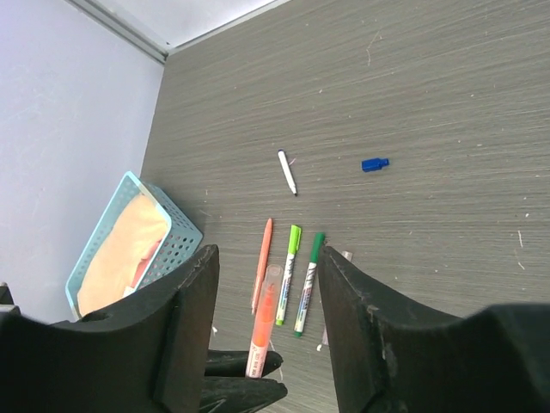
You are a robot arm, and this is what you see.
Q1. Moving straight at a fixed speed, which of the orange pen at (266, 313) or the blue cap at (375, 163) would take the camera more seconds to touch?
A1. the blue cap

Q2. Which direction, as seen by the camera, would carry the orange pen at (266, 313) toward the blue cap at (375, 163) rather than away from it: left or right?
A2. right

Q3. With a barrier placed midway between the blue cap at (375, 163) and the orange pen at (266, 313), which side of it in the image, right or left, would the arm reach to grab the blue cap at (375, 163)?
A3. right

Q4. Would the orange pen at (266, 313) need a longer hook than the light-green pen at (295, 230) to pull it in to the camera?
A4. no

